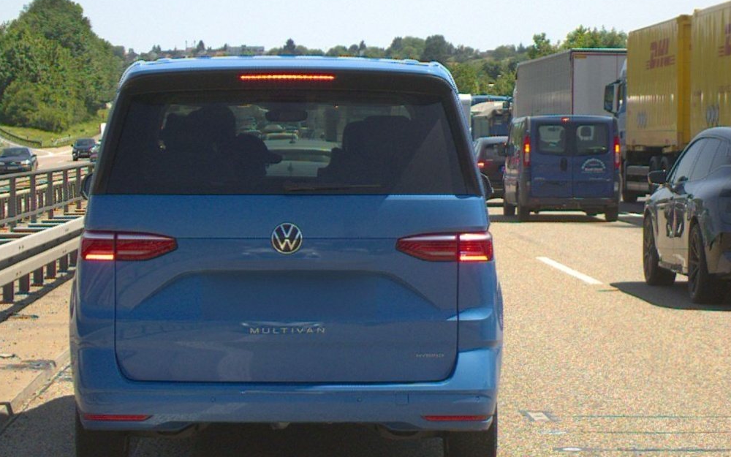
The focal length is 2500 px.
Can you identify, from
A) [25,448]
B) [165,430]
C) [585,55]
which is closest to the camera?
[165,430]

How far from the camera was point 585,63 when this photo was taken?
69574mm

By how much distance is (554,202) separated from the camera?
45394 mm

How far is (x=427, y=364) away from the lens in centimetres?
1043

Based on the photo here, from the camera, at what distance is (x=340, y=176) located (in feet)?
34.7

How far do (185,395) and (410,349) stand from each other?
37.5 inches

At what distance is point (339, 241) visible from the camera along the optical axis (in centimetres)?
1035

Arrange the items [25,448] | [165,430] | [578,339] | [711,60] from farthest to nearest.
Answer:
[711,60]
[578,339]
[25,448]
[165,430]

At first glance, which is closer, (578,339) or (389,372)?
(389,372)

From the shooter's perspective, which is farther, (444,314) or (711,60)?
(711,60)

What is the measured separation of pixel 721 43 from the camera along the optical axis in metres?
48.4

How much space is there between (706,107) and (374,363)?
41.2 metres

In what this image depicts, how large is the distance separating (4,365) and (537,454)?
4922 mm

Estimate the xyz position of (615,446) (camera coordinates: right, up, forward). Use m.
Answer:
(1.27, -1.10, 12.78)

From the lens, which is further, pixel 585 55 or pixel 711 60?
pixel 585 55

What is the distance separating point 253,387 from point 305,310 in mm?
388

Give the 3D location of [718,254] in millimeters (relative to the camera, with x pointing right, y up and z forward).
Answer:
(3351, -247, 23810)

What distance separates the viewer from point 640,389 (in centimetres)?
1566

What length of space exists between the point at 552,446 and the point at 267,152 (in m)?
2.64

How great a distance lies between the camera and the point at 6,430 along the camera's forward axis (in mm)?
12656

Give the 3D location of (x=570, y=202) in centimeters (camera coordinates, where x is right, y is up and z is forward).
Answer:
(372, 46, 4553)

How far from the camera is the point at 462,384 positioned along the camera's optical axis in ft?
34.2

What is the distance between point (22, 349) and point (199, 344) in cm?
707
